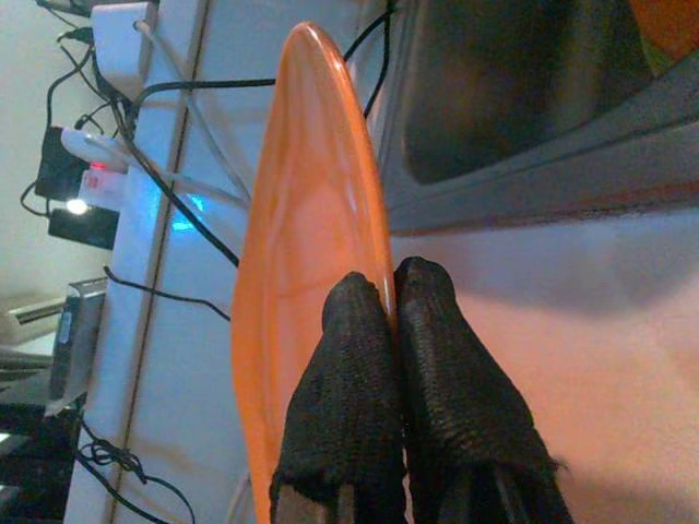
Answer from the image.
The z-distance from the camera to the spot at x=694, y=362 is 104mm.
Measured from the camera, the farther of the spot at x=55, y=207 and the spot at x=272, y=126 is the spot at x=55, y=207.
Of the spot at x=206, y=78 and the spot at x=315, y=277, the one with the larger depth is the spot at x=206, y=78.
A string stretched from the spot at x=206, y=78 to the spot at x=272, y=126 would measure 295mm.
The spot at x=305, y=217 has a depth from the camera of 193mm.
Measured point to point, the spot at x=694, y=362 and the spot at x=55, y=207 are 564mm apart.
